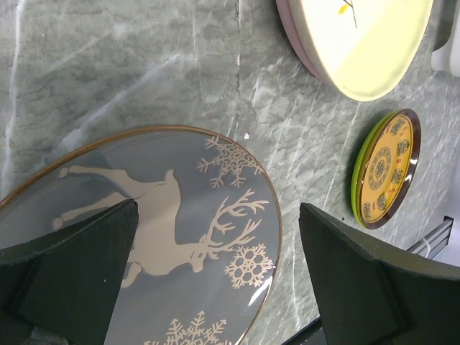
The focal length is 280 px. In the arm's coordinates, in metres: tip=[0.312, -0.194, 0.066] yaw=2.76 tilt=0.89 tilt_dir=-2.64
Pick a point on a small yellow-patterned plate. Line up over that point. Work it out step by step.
Small yellow-patterned plate: pixel (390, 159)
Spot straight below the gripper: (180, 189)
Error right in the image ~ 0.305 m
Error up in the image ~ -0.013 m (as if seen from straight overhead; perspective puts the point's pixel above the landing spot)
Image right, in the arm's axes = (cos(yaw), sin(yaw)) = (cos(2.76), sin(2.76)) = (-0.928, 0.372)
Image up, in the arm's axes = (-sin(yaw), cos(yaw)) = (-0.372, -0.928)
Move = error right * image right + error up * image up = 0.305 * (-0.928, 0.372) + (-0.013) * (-0.372, -0.928) = (-0.278, 0.126) m
Goal = tip + move = (0.312, -0.194) + (-0.278, 0.126) = (0.034, -0.068) m
Distance to move = sqrt((-0.278)**2 + 0.126**2) = 0.305 m
Lined up to begin with (within 0.02 m)? 0.305 >= 0.02, so no
